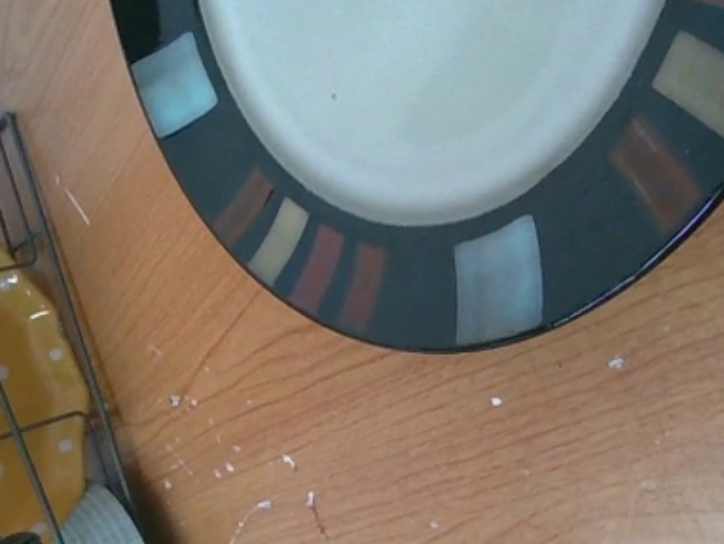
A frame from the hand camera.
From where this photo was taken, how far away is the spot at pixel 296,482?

29.9 centimetres.

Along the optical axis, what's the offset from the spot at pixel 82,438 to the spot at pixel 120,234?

Depth difference is -5.3 centimetres.

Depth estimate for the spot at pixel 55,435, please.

Estimated at 38.6 centimetres.

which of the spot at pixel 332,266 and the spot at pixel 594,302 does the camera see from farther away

The spot at pixel 332,266, it's more distant.

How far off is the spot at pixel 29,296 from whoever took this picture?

The depth is 40.0 centimetres.

